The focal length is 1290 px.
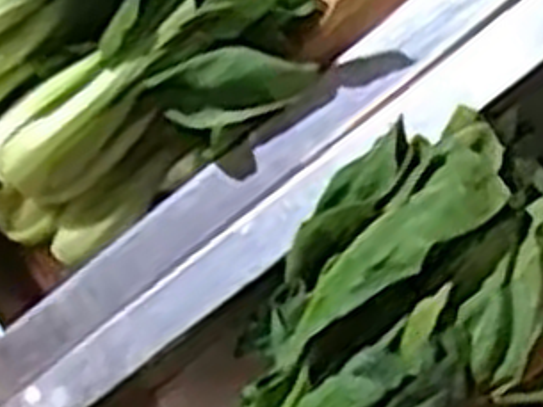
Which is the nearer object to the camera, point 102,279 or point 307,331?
point 307,331

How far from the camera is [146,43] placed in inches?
20.67

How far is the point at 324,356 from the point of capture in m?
0.514

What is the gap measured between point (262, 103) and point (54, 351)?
5.62 inches

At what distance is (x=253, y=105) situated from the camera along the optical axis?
54.8cm

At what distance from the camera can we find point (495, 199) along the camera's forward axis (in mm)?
508

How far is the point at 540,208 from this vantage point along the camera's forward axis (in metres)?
0.529

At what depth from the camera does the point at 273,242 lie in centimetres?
55.3

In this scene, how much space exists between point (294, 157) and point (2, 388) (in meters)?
0.166

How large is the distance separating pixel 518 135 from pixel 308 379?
0.140 metres

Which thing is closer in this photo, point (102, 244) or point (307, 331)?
point (307, 331)

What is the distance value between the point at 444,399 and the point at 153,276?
14.7 centimetres

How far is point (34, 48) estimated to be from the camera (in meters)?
0.544

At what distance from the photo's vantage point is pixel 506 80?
52.6cm

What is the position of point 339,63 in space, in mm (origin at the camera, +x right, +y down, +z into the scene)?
(28, -59, 543)

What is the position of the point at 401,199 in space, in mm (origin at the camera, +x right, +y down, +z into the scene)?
(52, -2, 514)

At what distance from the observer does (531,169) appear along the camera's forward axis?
1.810 ft

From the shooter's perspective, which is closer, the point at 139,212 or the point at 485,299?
the point at 485,299

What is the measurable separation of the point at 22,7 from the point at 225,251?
128mm

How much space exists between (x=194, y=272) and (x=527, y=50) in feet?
0.558

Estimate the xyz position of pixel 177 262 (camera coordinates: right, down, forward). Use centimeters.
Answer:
(-4.0, 2.5, 56.6)
